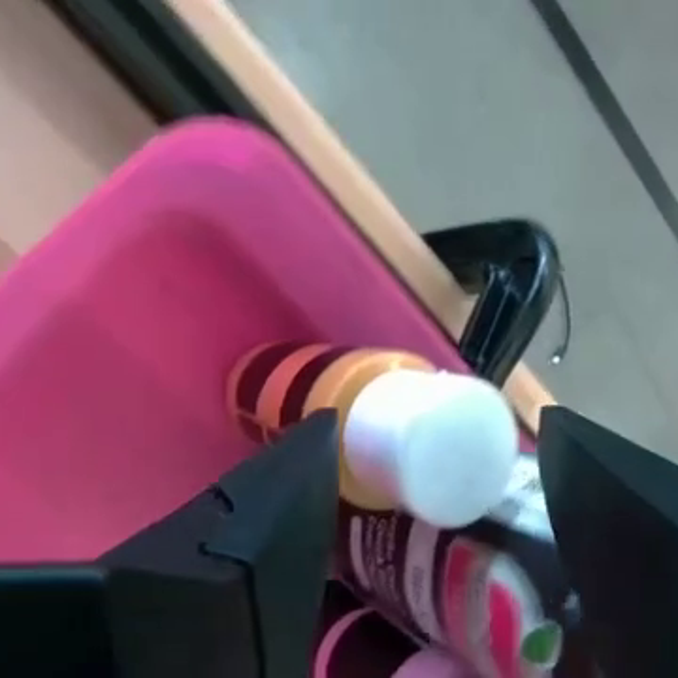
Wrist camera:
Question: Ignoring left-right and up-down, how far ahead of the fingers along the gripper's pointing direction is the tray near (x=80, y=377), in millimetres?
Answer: Approx. 57 millimetres.

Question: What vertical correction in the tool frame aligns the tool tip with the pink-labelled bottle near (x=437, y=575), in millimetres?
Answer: The gripper should go 40 millimetres down.

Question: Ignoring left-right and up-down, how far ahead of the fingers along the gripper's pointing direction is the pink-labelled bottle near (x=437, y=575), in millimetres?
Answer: Approx. 10 millimetres.

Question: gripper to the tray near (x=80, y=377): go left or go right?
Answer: Left, I think.

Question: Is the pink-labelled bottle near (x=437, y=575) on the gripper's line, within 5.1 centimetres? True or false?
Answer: true

